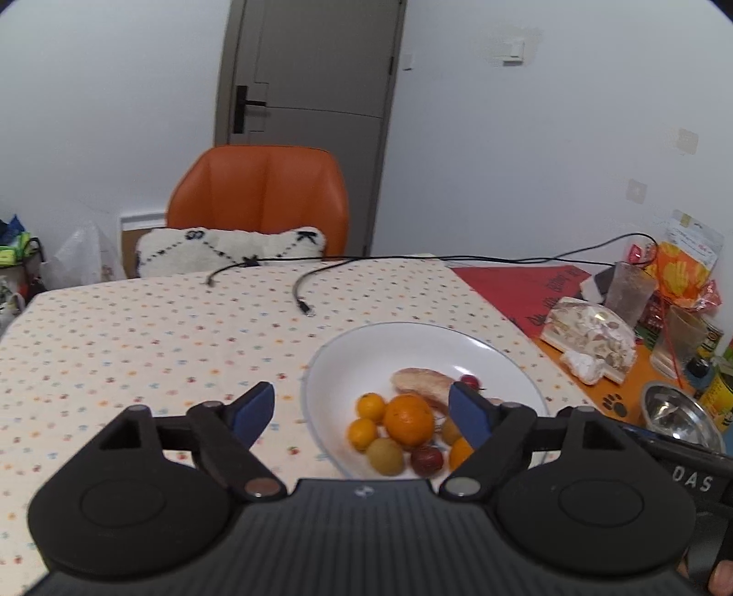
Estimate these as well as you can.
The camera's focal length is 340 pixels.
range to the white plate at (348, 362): 30.7cm
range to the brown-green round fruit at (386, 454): 22.2cm
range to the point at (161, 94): 113.0cm
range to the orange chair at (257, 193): 83.3cm
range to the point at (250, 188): 82.3cm
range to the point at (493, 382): 30.9cm
